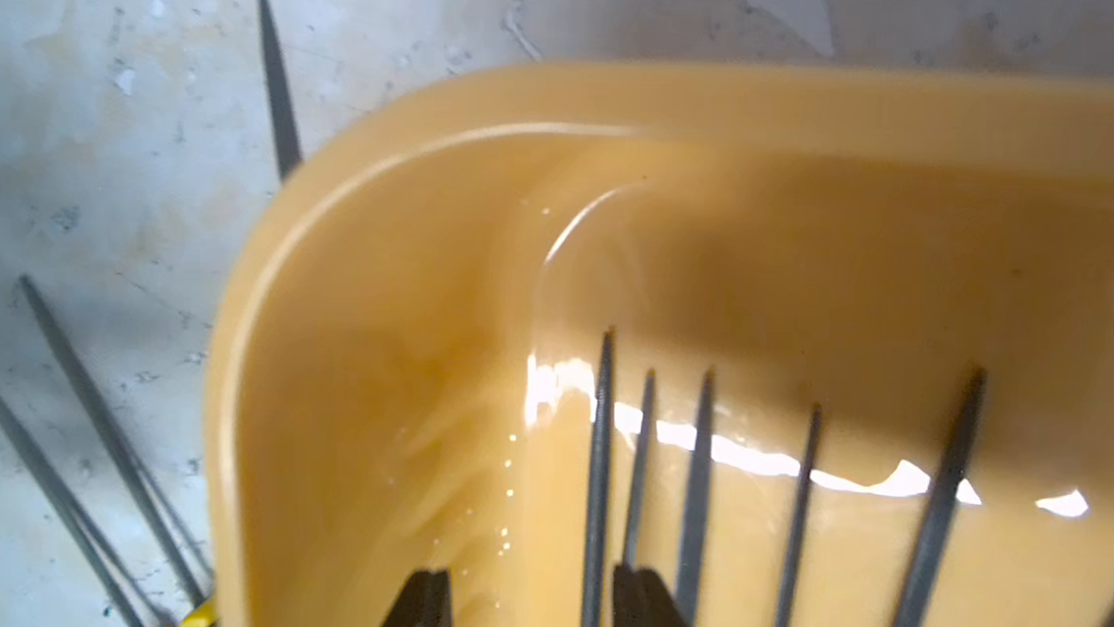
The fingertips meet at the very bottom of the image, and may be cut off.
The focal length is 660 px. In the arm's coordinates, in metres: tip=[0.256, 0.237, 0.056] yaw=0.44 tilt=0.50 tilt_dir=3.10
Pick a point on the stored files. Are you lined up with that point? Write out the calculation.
Stored files: at (921, 577)
Spot straight below the gripper: (606, 453)
Offset right in the image ~ 0.056 m
Offset up in the image ~ -0.009 m
Image right, in the arm's axes = (cos(yaw), sin(yaw)) = (cos(0.44), sin(0.44)) = (0.905, 0.426)
Image up, in the arm's axes = (-sin(yaw), cos(yaw)) = (-0.426, 0.905)
Move = offset right * image right + offset up * image up = 0.056 * (0.905, 0.426) + (-0.009) * (-0.426, 0.905) = (0.055, 0.016) m
Goal = tip + move = (0.256, 0.237) + (0.055, 0.016) = (0.311, 0.253) m
Length of the move = sqrt(0.055**2 + 0.016**2) = 0.057 m
Lined up (within 0.02 m)? 0.057 >= 0.02, so no
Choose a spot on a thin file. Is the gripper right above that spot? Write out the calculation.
Thin file: at (596, 473)
Spot straight below the gripper: (606, 453)
Offset right in the image ~ -0.002 m
Offset up in the image ~ -0.005 m
Image right, in the arm's axes = (cos(yaw), sin(yaw)) = (cos(0.44), sin(0.44)) = (0.905, 0.426)
Image up, in the arm's axes = (-sin(yaw), cos(yaw)) = (-0.426, 0.905)
Move = offset right * image right + offset up * image up = -0.002 * (0.905, 0.426) + (-0.005) * (-0.426, 0.905) = (0.000, -0.005) m
Goal = tip + move = (0.256, 0.237) + (0.000, -0.005) = (0.256, 0.232) m
Length of the move = sqrt(0.000**2 + (-0.005)**2) = 0.005 m
Lined up (within 0.02 m)? 0.005 < 0.02, so yes
